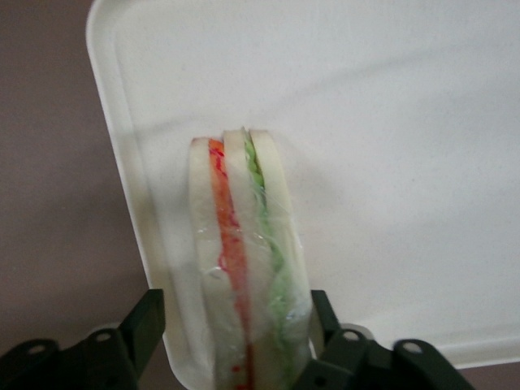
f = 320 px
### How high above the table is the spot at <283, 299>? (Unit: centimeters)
7.4

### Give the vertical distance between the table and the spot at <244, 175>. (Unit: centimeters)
5.4

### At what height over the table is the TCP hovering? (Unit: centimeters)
4.6

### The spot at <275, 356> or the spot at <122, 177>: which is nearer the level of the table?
spot at <122, 177>

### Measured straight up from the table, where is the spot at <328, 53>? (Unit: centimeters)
0.0

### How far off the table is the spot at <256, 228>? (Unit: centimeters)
6.5

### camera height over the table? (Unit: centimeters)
19.6

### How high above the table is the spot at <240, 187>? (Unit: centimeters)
5.7

